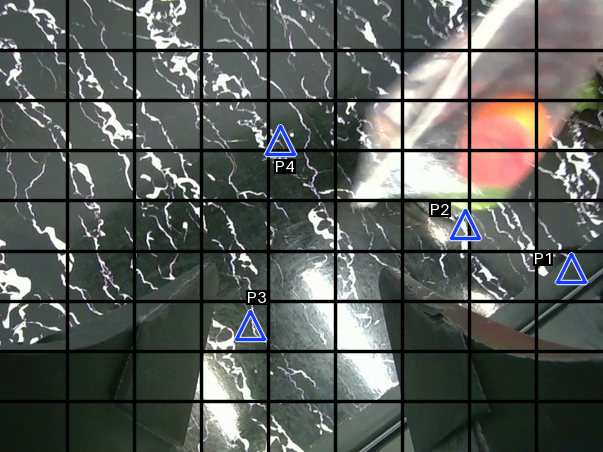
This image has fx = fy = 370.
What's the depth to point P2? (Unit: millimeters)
419 millimeters

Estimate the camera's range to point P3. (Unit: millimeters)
375 millimeters

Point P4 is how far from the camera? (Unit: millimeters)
416 millimeters

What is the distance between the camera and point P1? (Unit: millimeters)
422 millimeters

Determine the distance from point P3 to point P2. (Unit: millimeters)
265 millimeters

